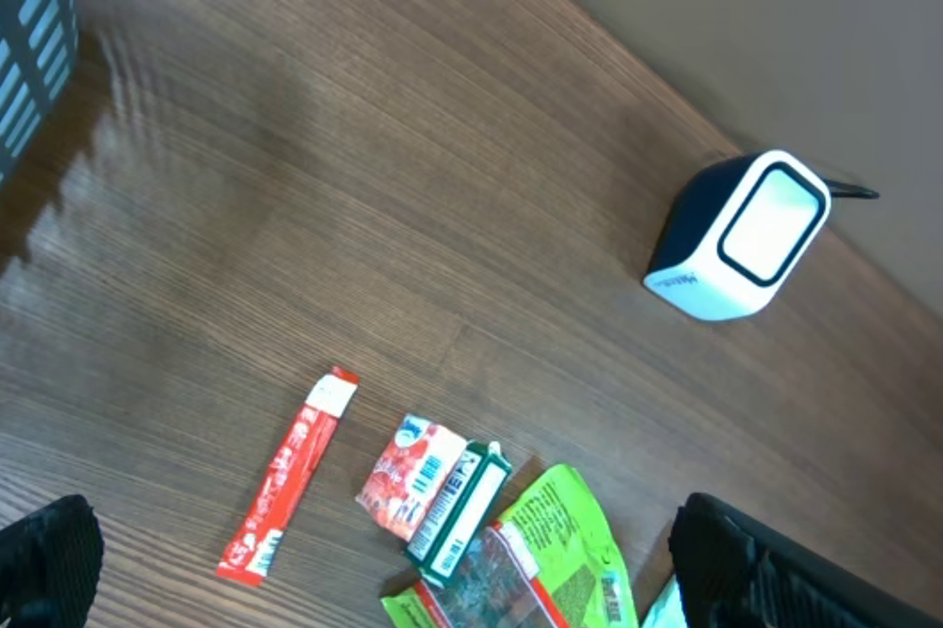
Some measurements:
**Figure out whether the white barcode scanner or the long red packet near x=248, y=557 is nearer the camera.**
the long red packet

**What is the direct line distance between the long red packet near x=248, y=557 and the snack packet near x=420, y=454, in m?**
about 0.131 m

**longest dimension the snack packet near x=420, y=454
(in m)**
about 0.072 m

